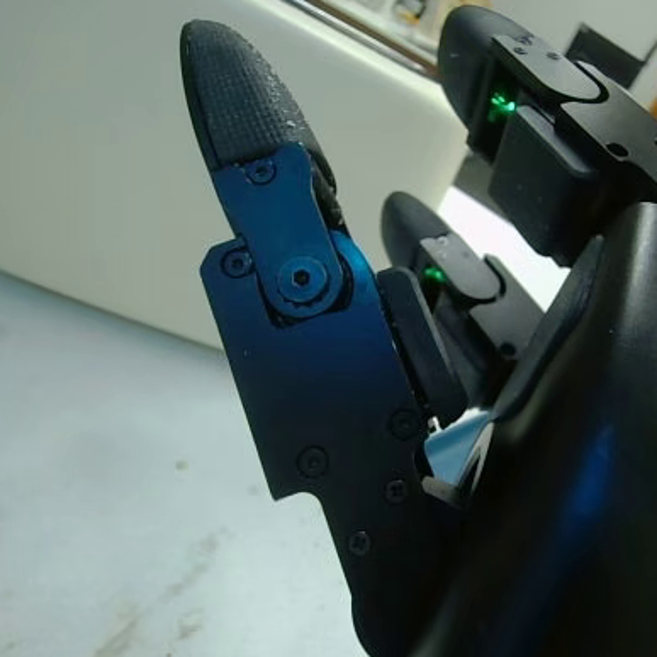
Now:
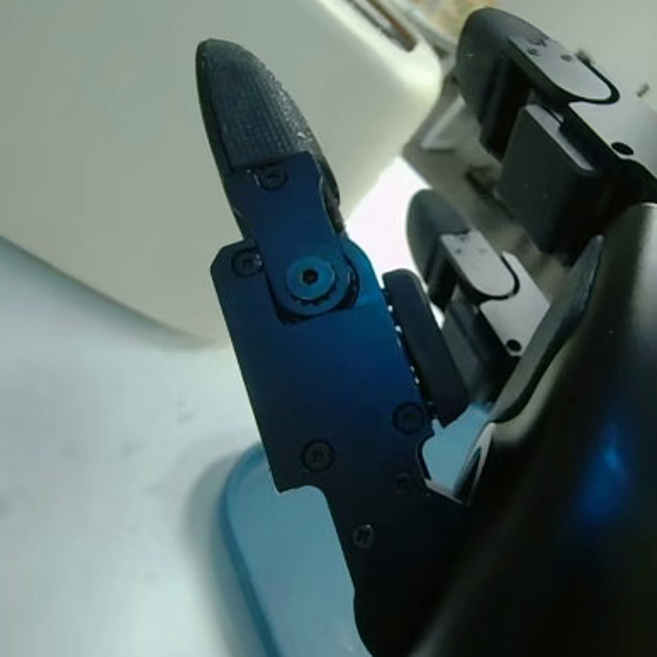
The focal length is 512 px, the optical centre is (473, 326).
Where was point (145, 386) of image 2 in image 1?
hidden
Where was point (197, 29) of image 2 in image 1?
hidden
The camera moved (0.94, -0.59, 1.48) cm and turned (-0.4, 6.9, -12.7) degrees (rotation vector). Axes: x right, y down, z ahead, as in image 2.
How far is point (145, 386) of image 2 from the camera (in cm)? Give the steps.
Same point in image 1: hidden, so can't triangulate
Estimated depth ≈ 22.9 cm
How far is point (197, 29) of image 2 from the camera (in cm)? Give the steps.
Same point in image 1: hidden, so can't triangulate
Estimated depth ≈ 17.9 cm
